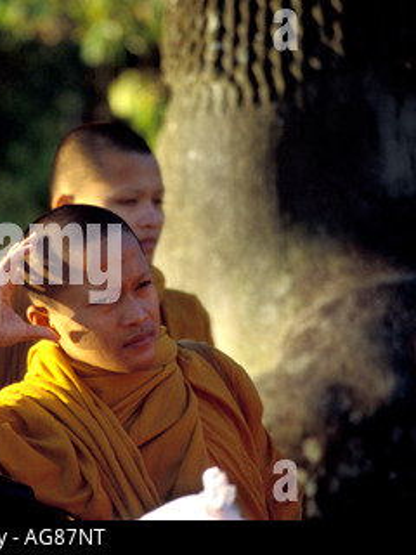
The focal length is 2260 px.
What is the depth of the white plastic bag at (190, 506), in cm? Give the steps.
Edges: (139, 519), (243, 519)
Real span ≈ 19.3 cm
Span in pixels = 243 − 139 = 104 px
Distance = focal length × real span / span in pixels = 2260 × 19.3 / 104 = 419.4 cm
